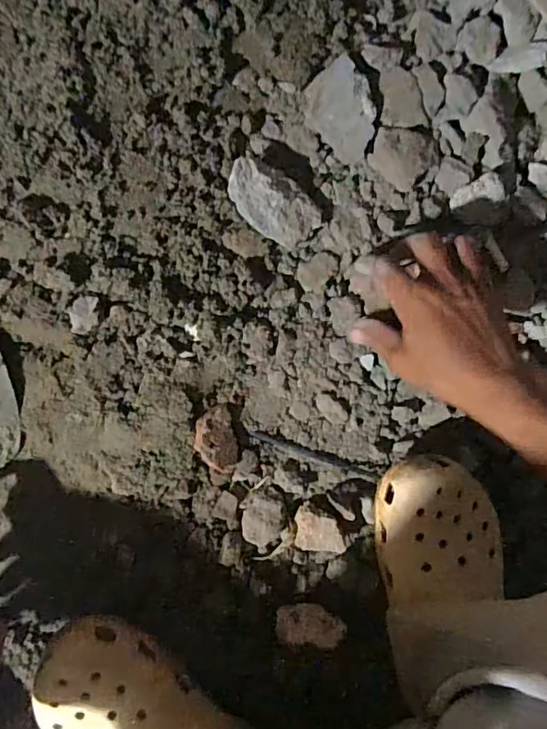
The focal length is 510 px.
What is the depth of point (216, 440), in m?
0.435
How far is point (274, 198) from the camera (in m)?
0.425
